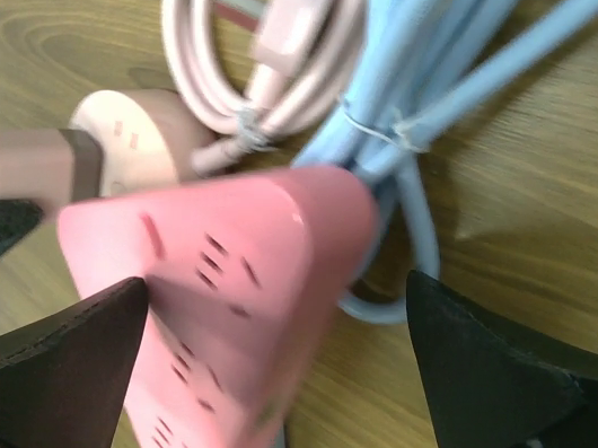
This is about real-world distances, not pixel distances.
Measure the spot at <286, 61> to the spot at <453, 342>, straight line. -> Roughly 9.9 cm
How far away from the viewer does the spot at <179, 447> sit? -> Roughly 15.5 cm
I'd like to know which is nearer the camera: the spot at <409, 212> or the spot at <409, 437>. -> The spot at <409, 212>
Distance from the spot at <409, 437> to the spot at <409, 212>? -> Roughly 9.2 cm
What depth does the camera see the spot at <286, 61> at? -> Roughly 14.5 cm
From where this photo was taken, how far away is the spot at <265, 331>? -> Roughly 11.4 cm
